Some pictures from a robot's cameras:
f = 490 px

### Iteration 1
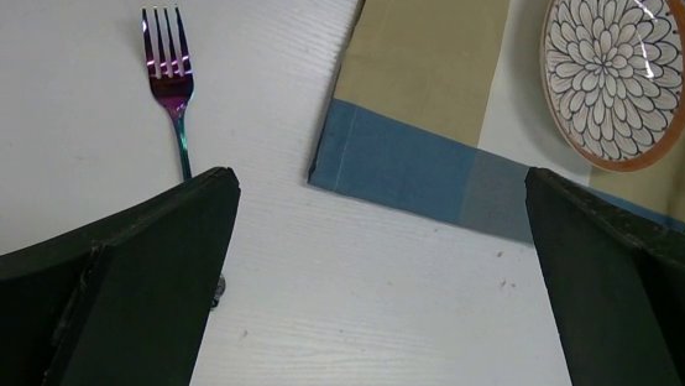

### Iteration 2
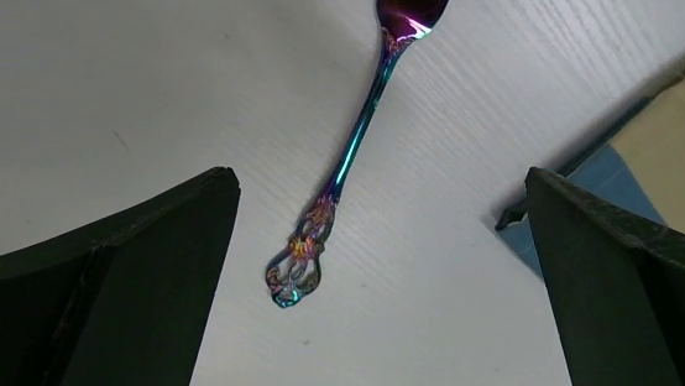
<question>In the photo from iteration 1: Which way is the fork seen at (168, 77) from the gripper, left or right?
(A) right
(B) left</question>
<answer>B</answer>
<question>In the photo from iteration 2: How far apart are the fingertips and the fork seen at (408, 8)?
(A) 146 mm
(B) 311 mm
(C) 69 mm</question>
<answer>C</answer>
